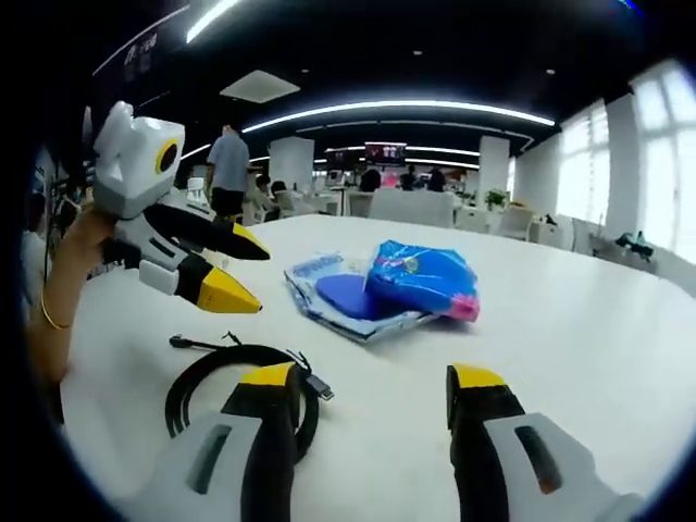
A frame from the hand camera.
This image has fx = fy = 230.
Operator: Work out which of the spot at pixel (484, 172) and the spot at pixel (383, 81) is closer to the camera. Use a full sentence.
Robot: Comparing the spot at pixel (484, 172) and the spot at pixel (383, 81), the smaller distance from the camera belongs to the spot at pixel (383, 81).
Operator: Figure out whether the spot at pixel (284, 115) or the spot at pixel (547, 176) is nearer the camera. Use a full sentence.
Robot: Between the spot at pixel (547, 176) and the spot at pixel (284, 115), the one more in the foreground is the spot at pixel (547, 176).
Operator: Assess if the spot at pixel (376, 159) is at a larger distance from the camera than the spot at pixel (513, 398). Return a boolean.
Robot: True
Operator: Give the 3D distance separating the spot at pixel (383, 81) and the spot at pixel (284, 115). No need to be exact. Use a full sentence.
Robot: The estimated distance from the spot at pixel (284, 115) to the spot at pixel (383, 81) is 2.4 metres.
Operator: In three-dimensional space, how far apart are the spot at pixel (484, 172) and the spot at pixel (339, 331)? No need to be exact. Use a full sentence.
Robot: The segment joining the spot at pixel (484, 172) and the spot at pixel (339, 331) has a length of 6.1 metres.
